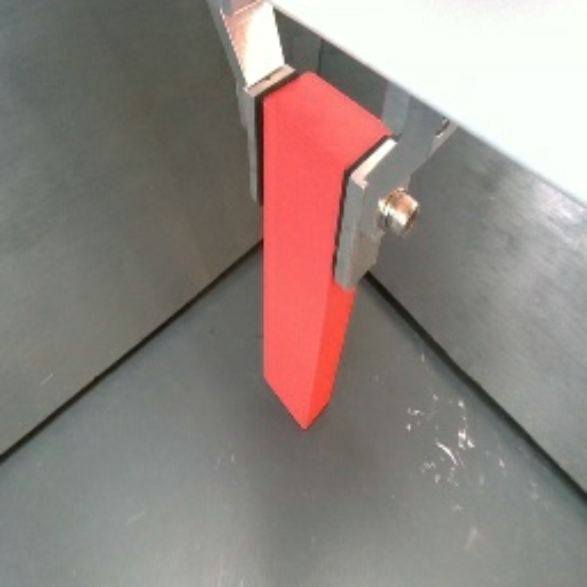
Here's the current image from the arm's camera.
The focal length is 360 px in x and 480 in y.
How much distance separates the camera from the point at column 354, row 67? 28.9 cm
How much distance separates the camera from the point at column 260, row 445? 22.4 cm
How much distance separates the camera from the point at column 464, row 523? 20.8 cm
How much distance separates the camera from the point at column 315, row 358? 18.1 cm
